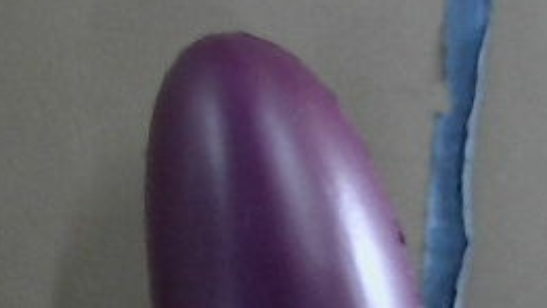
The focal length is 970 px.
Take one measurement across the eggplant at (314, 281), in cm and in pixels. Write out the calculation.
Real size: about 4.0 cm
Edge pixels: (151, 301), (413, 270)
Size in pixels = sqrt((413 - 151)^2 + (301 - 270)^2) = 264 px
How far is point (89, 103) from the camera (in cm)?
19.2
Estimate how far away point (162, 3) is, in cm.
19.5
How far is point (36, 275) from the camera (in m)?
0.19
